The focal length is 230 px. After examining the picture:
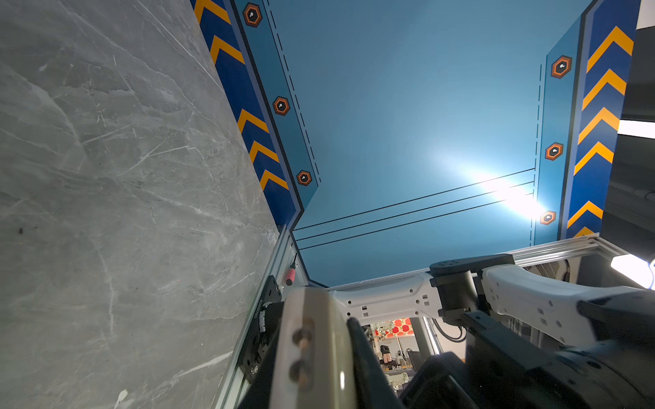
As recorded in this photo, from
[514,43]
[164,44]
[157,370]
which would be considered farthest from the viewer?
[514,43]

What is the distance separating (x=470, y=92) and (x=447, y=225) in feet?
1.178

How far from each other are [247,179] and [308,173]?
0.196 metres

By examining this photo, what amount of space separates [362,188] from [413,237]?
23.6cm

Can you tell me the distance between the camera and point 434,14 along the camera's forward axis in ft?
1.728

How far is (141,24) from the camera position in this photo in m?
0.333

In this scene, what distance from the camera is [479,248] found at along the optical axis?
747 millimetres

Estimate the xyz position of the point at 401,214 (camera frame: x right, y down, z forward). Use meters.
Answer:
(0.258, 0.041, 0.717)

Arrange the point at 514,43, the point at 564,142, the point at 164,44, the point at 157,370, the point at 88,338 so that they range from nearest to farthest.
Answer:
the point at 88,338 < the point at 157,370 < the point at 164,44 < the point at 514,43 < the point at 564,142

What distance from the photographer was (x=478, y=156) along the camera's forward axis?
2.093ft

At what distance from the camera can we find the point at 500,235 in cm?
72.6

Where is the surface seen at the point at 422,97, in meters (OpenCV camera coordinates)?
(0.267, -0.249, 0.591)

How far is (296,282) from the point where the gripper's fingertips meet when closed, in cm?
65.4

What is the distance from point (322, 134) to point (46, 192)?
1.756 feet

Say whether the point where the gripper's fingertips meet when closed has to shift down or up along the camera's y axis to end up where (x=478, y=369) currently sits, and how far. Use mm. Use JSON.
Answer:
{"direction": "down", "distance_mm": 38}

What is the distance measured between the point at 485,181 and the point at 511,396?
69.6 cm

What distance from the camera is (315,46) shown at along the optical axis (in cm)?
56.4

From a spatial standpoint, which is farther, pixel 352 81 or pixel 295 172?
pixel 295 172

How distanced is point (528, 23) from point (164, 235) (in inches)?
32.60

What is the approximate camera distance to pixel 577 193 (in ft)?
2.185

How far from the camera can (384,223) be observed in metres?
0.731

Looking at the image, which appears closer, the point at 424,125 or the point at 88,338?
the point at 88,338

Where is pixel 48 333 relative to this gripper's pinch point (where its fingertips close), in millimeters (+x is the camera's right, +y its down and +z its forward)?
(-204, 44, 79)

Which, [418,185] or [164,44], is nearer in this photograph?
[164,44]

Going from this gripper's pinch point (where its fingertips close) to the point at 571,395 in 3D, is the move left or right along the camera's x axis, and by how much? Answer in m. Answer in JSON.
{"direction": "right", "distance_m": 0.104}

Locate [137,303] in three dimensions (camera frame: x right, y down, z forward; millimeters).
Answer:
(-191, 102, 242)

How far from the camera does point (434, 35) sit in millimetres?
541
